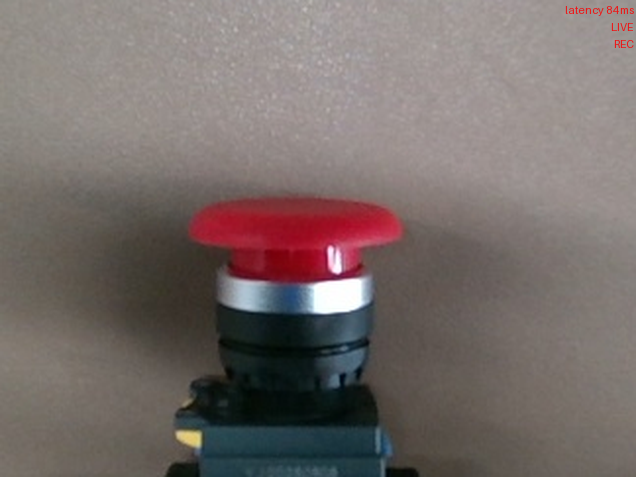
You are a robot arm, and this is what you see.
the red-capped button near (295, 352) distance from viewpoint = 13cm.
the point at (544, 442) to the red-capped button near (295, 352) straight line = 6cm.
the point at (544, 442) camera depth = 16cm.
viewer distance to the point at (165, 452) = 16cm.
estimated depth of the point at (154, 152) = 15cm.
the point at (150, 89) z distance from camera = 15cm.
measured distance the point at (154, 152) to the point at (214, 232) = 3cm.
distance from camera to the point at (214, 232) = 13cm.
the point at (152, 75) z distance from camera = 15cm.
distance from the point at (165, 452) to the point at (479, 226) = 8cm.
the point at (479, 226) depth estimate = 15cm.
